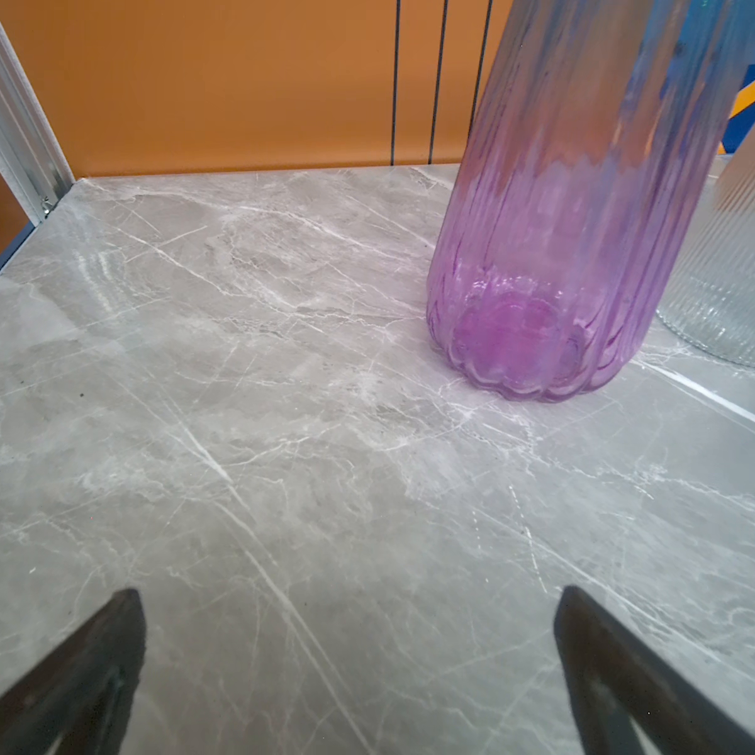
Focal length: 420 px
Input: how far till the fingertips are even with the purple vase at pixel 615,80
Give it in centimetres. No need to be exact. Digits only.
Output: 9
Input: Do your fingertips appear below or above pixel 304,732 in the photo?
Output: above
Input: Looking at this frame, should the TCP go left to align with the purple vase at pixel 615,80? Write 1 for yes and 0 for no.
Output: 0
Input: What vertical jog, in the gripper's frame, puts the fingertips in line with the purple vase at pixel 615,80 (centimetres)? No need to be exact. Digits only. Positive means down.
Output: -10
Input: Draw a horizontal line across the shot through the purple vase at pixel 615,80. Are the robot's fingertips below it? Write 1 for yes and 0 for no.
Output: 1
